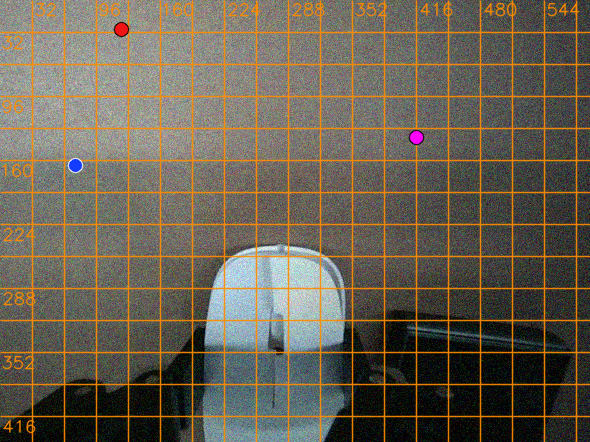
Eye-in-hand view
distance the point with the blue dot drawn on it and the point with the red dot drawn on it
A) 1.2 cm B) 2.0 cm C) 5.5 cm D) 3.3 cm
C)
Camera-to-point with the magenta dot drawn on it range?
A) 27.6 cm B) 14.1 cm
B)
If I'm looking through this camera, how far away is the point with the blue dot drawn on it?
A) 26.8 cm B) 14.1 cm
B)
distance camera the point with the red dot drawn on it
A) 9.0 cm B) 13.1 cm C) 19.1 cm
B)
